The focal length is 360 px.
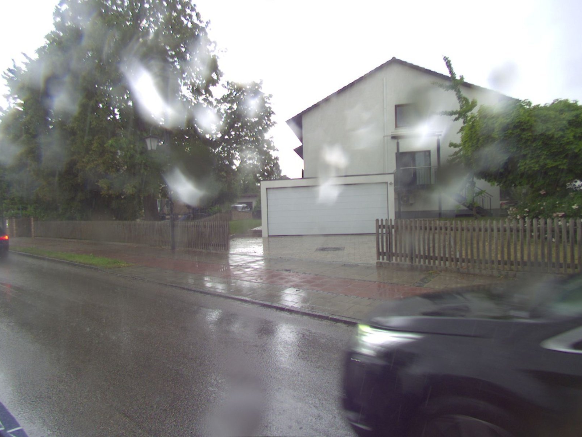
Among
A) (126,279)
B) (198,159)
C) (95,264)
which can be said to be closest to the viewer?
(126,279)

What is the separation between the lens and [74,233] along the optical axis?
19.5 meters

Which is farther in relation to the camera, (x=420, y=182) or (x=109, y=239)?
(x=420, y=182)

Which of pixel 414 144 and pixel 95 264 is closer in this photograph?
pixel 95 264

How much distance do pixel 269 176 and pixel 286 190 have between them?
11.6 ft

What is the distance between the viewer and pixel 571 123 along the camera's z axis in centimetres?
954

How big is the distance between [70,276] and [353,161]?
16.9 metres

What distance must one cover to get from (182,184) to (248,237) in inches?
169

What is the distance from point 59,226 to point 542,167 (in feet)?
75.7

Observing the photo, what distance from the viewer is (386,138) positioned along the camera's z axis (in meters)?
21.9

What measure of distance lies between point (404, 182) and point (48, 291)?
19.0 metres

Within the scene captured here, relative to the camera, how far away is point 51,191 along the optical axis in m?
19.1

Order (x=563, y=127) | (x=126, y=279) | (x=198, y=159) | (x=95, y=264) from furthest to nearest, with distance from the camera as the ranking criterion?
(x=198, y=159) → (x=95, y=264) → (x=563, y=127) → (x=126, y=279)

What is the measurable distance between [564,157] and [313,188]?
9251mm

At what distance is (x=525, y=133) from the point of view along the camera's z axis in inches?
387

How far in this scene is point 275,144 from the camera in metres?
22.5

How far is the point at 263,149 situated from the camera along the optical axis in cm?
2059

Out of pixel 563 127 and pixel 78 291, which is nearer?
pixel 563 127

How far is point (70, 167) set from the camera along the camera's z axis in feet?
64.8

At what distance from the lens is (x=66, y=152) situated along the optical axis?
1952 centimetres

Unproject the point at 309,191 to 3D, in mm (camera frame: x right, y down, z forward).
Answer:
(815, -1205, 16751)

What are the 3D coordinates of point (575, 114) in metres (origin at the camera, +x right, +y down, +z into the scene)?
(7.22, -2.57, 9.59)

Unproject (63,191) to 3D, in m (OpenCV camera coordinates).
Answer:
(-12.63, -1.49, 19.51)
